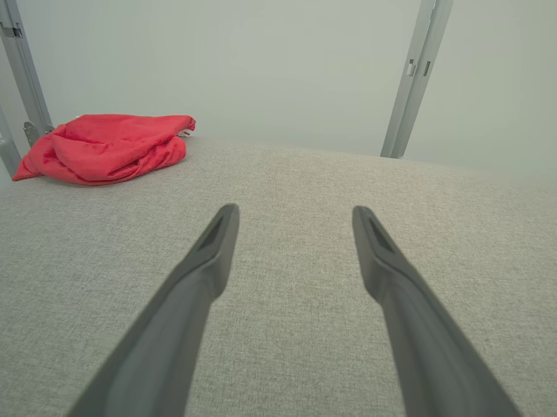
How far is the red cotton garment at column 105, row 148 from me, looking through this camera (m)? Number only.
0.347
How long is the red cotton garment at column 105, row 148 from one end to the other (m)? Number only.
0.190
